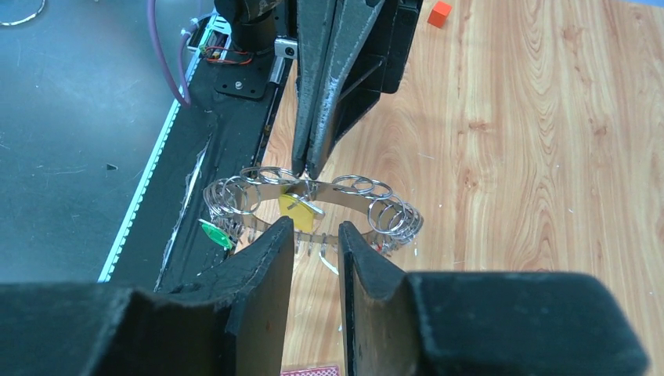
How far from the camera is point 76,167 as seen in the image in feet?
1.379

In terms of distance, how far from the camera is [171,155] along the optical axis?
0.432 metres

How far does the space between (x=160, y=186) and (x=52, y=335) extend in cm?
42.7

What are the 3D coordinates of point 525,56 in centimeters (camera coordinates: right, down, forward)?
(31.5, -20.7, 53.2)

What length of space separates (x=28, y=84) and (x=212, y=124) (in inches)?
10.42

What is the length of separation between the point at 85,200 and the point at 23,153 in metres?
0.111

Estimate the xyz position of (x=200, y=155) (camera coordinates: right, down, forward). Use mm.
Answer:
(-166, -40, 434)

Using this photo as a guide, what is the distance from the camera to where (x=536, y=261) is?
0.411m

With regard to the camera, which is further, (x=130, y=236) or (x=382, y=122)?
(x=382, y=122)

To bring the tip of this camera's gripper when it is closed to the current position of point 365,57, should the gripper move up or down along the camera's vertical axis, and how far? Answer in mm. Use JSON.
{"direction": "up", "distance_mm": 86}

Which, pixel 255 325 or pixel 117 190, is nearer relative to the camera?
pixel 255 325

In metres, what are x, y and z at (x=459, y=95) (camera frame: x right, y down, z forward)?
(0.194, -0.135, 0.496)

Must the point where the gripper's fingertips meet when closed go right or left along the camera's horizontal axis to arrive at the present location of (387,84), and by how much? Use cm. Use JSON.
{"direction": "right", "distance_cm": 4.0}

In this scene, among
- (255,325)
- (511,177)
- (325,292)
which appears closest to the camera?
(255,325)

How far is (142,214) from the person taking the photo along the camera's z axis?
0.402m

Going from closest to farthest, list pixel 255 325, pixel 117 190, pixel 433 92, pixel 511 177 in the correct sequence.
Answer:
pixel 255 325, pixel 117 190, pixel 511 177, pixel 433 92

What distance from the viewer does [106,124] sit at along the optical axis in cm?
44.4

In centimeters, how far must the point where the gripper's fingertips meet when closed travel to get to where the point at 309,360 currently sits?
26.8

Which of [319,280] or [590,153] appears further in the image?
[590,153]

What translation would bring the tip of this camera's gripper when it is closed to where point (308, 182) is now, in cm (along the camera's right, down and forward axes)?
(-0.4, -2.0, 1.9)

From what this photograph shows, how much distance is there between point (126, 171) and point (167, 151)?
0.179 feet

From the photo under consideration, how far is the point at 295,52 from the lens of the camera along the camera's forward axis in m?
0.205

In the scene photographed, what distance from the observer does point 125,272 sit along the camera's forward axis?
14.86 inches

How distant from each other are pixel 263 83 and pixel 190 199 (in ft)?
0.624

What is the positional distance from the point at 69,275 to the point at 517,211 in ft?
1.787

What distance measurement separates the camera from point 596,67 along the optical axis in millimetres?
532

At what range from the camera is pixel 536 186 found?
0.448 metres
